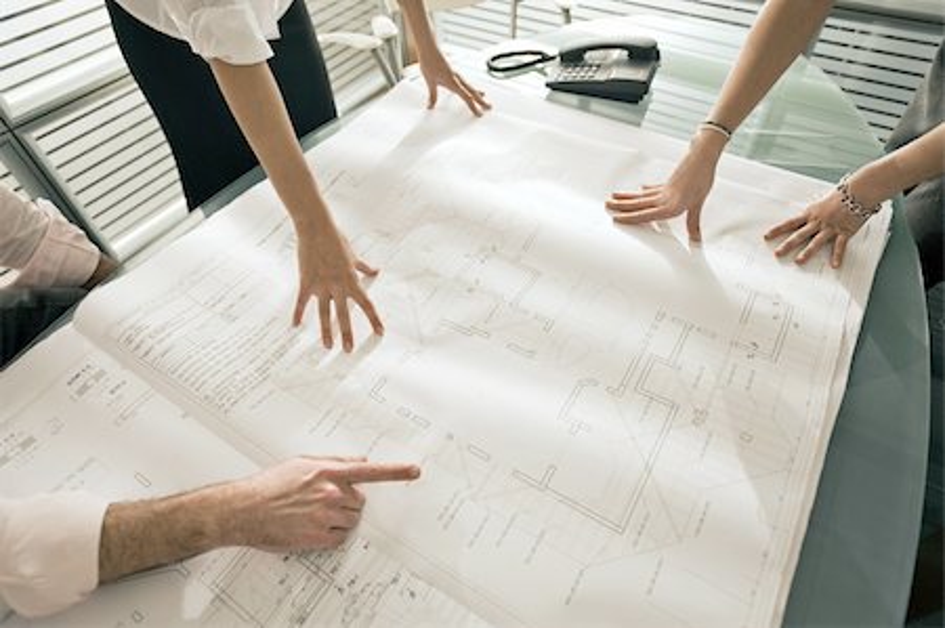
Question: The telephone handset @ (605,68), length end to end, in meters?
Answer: 0.200 meters

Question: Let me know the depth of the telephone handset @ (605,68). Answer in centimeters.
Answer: 120.8 centimeters

